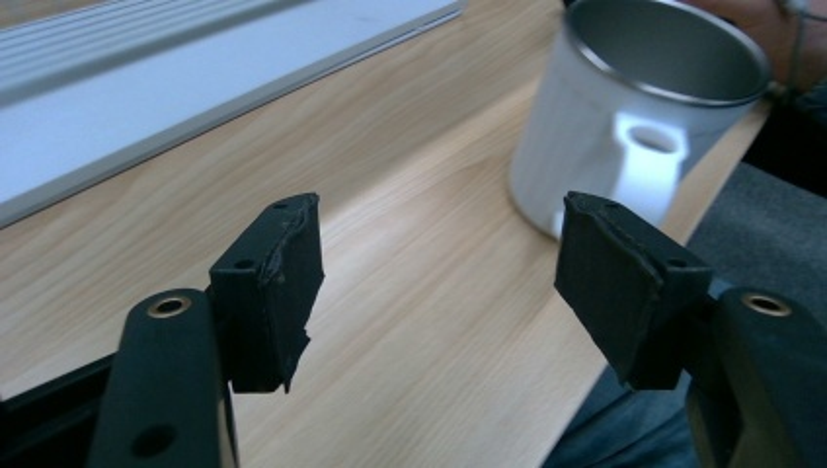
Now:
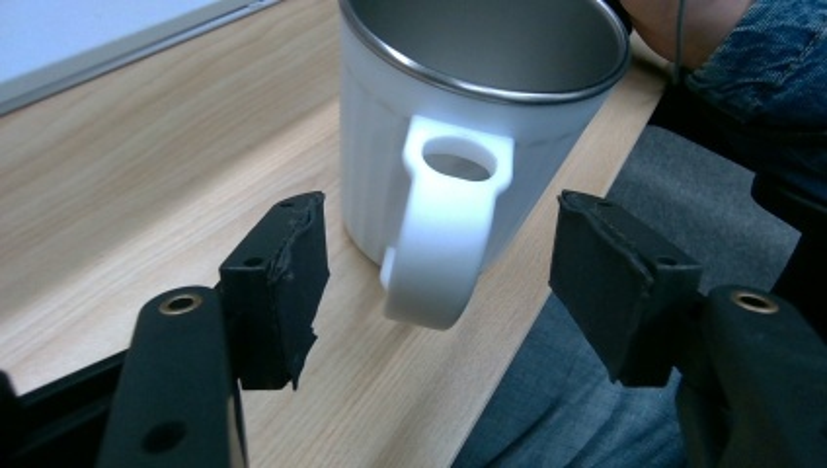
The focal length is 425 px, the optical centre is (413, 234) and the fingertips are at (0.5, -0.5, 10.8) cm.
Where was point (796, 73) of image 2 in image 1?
out of view
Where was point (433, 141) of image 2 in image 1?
[633, 128]
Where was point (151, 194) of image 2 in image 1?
[365, 166]
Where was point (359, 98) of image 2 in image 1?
[570, 100]
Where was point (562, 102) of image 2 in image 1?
[720, 107]
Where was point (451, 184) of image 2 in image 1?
[650, 155]
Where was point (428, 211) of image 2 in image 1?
[634, 173]
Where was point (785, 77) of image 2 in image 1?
out of view
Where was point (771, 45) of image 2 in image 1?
out of view
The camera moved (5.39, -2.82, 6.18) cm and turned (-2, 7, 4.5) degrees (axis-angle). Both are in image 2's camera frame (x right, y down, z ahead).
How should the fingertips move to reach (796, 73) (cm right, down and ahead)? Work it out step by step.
Same point in image 1: out of view, so can't triangulate
Estimated depth ≈ 22.9 cm
Right of the camera ≈ 20.8 cm
Down from the camera ≈ -8.8 cm
Offset = (right, down, depth) - fingertips = (20.8, -8.8, 22.9) - (0.5, -0.5, 10.8) = (20.3, -8.3, 12.1) cm
Between the fingers? no
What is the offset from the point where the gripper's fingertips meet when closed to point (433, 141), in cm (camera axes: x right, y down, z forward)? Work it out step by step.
Same point in image 1: (633, 128)
Lens distortion: small
Corrected for the turn = (633, 128) rotated by (2, -7, -4.5) degrees = (564, 104)
Disparity in x = 564 - 433 = 131 px
Pixels from centre = 564 - 413 = 151 px
Depth = (focal length * move right - pixels from centre * move ahead) / disparity = (425 * 5.39 - 151 * 6.18) / 131 = (2290.75 - 933.18) / 131 = 1357.57 / 131 = 10.4 cm
Right of the camera = (x - centre x) * depth / focal length = (433 - 413) * 10.4 / 425 = 0.5 cm
Down from the camera = (y - centre y) * depth / focal length = (141 - 234) * 10.4 / 425 = -2.3 cm
Offset = (right, down, depth) - fingertips = (0.5, -2.3, 10.4) - (0.5, -0.5, 10.8) = (0.0, -1.8, -0.4) cm
Between the fingers? no
